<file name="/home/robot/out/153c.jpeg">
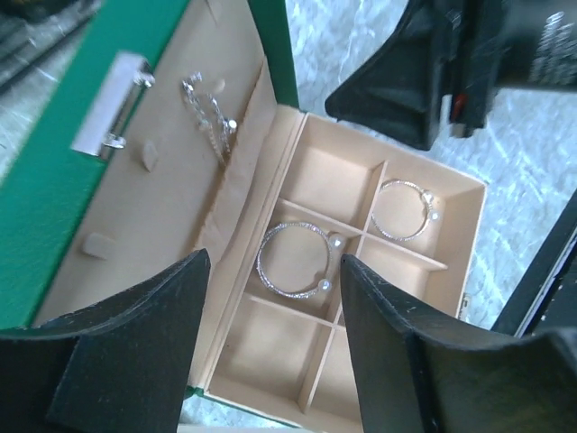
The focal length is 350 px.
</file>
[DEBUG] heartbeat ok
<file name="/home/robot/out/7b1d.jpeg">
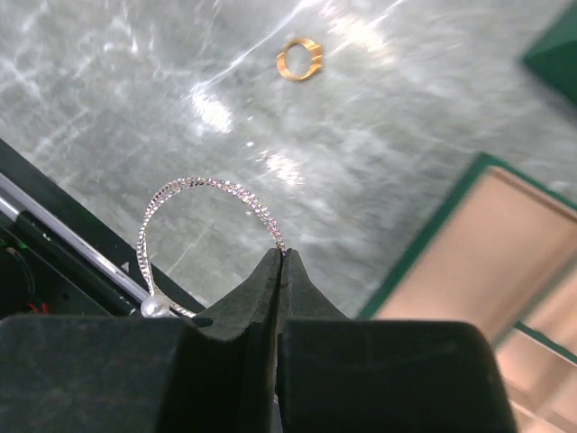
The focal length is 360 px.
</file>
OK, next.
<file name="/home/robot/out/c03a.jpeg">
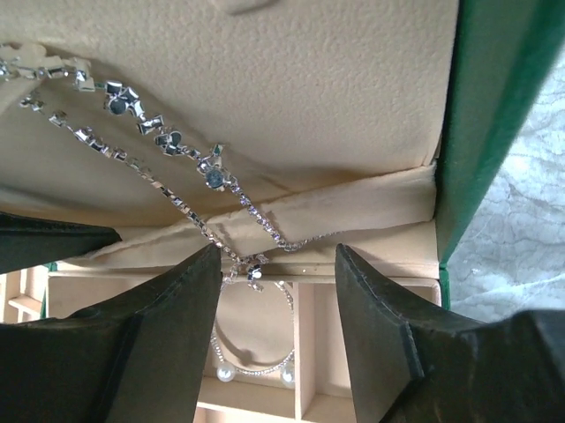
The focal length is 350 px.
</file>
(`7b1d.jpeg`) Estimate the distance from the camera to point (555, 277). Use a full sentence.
Relative to the camera, point (555, 277) sits at a depth of 7.2 inches.

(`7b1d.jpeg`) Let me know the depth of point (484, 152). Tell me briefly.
The camera is separated from point (484, 152) by 7.6 inches.

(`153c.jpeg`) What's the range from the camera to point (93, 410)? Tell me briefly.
The depth of point (93, 410) is 2.7 inches.

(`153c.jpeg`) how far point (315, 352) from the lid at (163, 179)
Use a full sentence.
The lid at (163, 179) lies at a distance from point (315, 352) of about 8.3 inches.

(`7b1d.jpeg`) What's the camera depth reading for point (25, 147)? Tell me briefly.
The camera's distance to point (25, 147) comes out to 10.1 inches.

